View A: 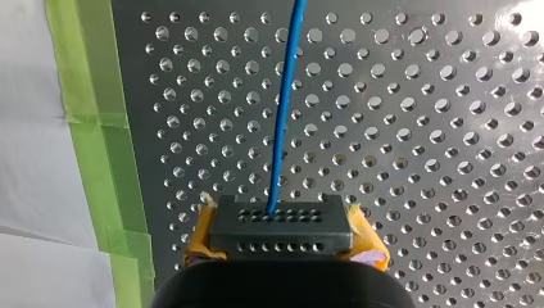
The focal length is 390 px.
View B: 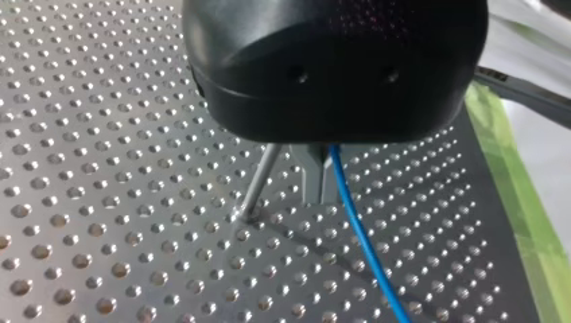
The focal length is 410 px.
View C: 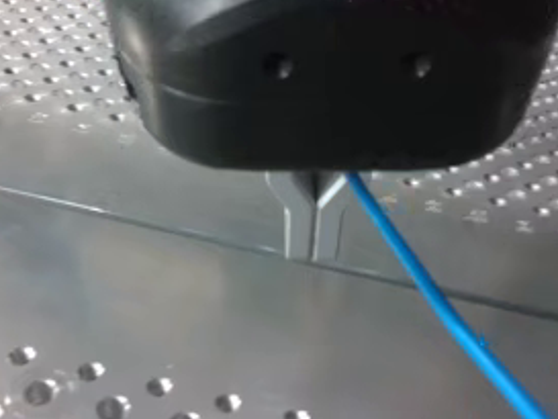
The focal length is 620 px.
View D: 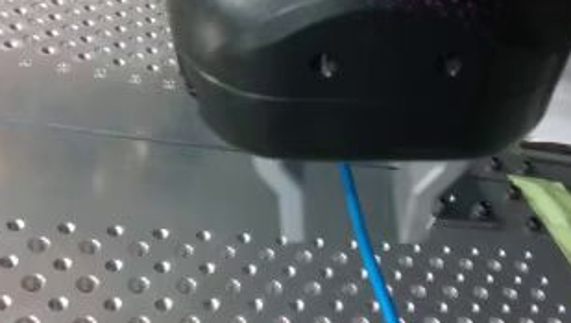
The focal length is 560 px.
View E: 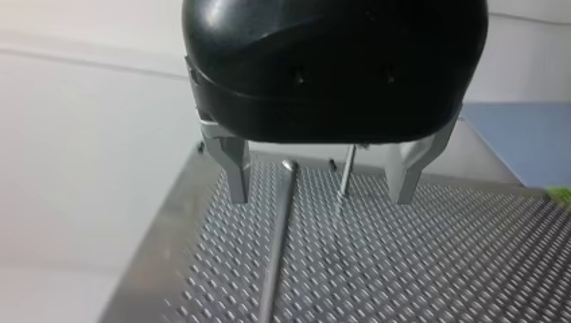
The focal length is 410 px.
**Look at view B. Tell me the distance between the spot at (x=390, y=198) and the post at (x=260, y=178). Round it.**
Approximately 13 centimeters.

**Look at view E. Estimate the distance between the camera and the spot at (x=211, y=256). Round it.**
Approximately 43 centimeters.

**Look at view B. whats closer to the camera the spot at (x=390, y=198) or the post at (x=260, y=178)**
The post at (x=260, y=178).

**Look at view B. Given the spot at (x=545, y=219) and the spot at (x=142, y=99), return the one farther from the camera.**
The spot at (x=545, y=219).

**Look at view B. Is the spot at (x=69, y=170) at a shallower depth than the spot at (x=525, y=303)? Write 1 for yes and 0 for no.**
1

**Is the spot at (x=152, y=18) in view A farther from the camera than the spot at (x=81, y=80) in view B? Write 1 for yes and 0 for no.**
0

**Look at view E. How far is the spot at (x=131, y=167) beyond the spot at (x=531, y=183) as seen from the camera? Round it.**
Approximately 38 centimeters.

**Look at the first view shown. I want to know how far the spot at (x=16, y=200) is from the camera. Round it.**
Approximately 34 centimeters.

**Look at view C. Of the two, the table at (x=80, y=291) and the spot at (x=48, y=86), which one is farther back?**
The spot at (x=48, y=86).

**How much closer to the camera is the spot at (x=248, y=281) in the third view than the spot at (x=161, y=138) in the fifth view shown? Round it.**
99 centimeters.

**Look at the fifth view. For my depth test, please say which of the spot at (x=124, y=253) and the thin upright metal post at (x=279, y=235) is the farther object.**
The spot at (x=124, y=253).

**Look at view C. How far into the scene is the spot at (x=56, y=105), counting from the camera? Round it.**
Approximately 29 centimeters.

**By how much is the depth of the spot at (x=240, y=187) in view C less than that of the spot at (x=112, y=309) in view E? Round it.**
8 centimeters.

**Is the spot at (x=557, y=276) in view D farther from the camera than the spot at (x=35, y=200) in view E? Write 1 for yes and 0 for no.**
0

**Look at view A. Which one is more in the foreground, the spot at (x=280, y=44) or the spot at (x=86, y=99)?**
The spot at (x=280, y=44).

